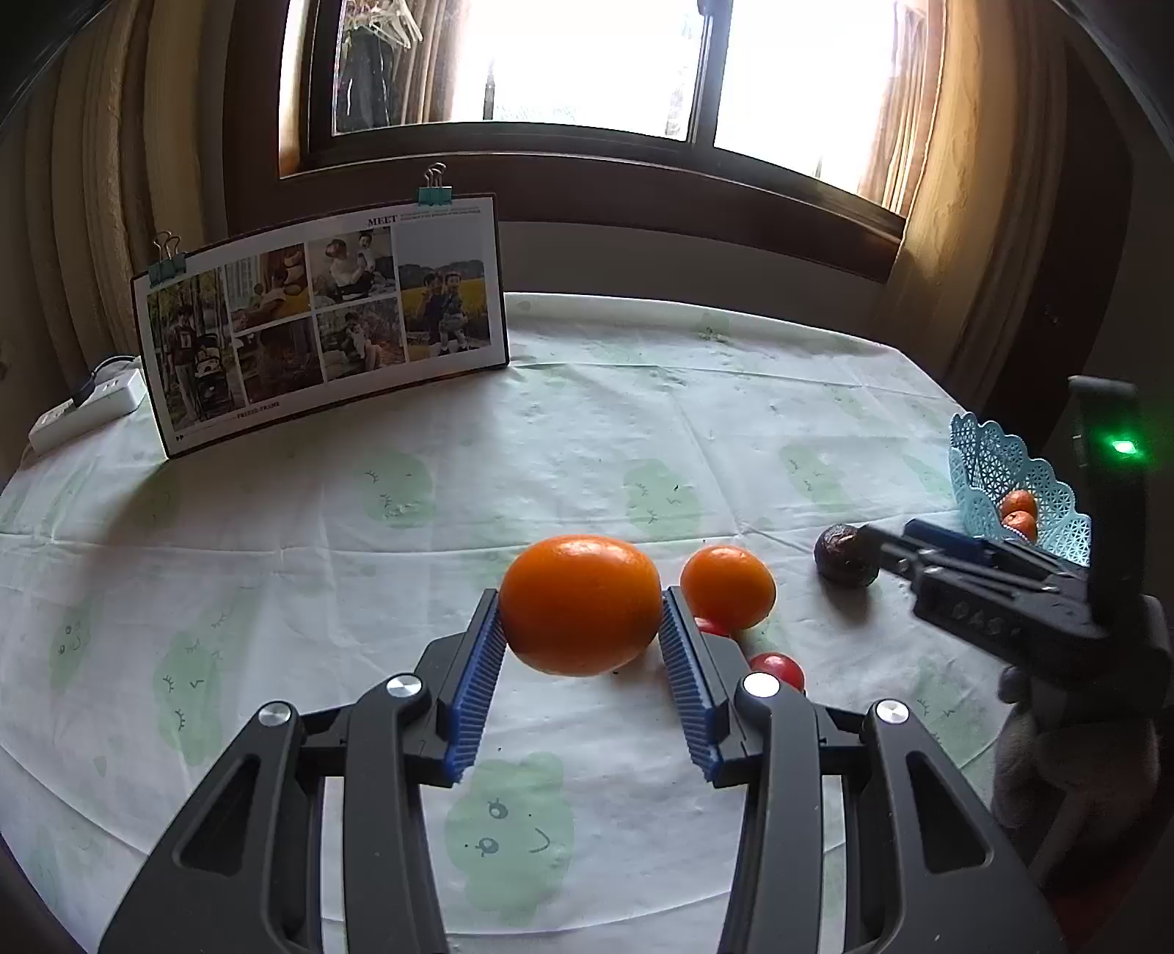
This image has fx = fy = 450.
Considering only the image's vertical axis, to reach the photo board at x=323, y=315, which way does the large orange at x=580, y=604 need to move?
Up.
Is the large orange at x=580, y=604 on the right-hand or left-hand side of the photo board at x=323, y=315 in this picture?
Right.
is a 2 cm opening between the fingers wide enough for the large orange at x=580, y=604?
No.
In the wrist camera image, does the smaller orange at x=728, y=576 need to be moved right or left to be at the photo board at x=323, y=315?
Left.
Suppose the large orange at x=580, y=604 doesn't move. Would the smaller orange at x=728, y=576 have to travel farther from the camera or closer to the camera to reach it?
Closer.
